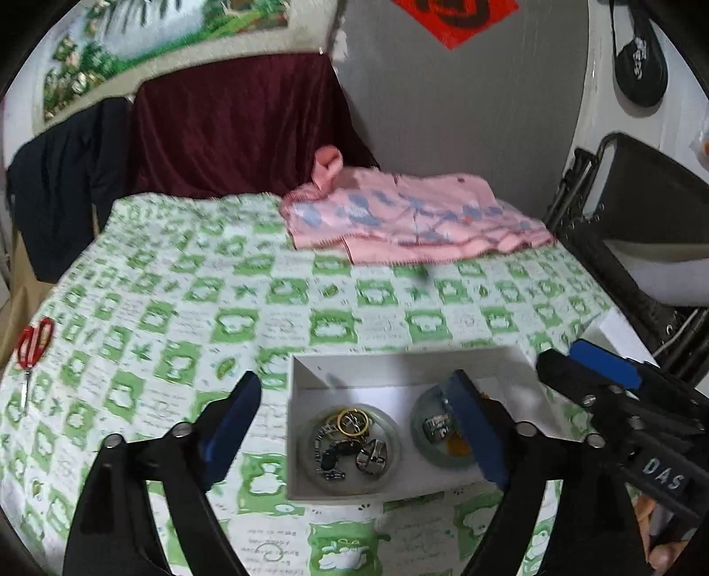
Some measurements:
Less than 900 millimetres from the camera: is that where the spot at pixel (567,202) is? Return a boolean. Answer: true
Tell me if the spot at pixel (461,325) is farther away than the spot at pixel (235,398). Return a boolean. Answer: true
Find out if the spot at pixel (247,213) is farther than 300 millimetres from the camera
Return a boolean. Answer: true
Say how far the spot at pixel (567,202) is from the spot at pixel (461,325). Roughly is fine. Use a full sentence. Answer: In the real scene, the spot at pixel (567,202) and the spot at pixel (461,325) are separated by 650 millimetres, point to point.
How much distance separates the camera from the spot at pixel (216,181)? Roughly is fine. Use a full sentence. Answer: The spot at pixel (216,181) is at a depth of 436 millimetres.
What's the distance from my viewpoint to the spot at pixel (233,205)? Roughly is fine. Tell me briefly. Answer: The depth of the spot at pixel (233,205) is 415 millimetres.
